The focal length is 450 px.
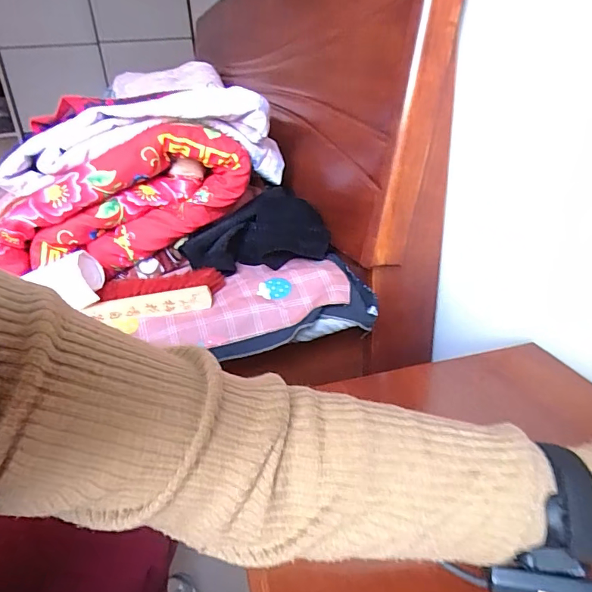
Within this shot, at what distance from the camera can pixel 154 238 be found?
729 mm

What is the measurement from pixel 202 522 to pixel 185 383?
0.246ft

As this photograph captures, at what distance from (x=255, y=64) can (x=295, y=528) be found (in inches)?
53.13

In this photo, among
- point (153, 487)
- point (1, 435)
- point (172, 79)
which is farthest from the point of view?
point (172, 79)

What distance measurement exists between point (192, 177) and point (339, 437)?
59.7 cm

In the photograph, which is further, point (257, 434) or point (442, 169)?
point (442, 169)

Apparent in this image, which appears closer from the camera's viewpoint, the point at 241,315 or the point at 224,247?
the point at 241,315

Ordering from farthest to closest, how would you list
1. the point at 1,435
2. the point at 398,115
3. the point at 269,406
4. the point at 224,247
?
the point at 224,247
the point at 398,115
the point at 269,406
the point at 1,435

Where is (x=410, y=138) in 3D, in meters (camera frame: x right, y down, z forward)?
(0.155, -0.212, 0.603)

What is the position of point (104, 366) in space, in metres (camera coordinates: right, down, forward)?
(-0.090, 0.033, 0.211)

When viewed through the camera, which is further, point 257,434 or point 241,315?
point 241,315

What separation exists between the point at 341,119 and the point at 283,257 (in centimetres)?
25.7

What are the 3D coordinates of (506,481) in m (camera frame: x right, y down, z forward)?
(0.119, 0.104, 0.252)

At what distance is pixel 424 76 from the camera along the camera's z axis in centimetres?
57.3

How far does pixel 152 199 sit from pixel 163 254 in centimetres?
9.5

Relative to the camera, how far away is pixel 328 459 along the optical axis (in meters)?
0.252

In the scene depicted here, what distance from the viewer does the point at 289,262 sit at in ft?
2.482

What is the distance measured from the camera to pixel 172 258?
0.779 metres

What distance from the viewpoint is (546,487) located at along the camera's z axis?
0.836 ft

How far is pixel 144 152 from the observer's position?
0.684 m

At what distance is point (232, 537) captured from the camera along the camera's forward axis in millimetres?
245

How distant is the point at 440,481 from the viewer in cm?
25.0
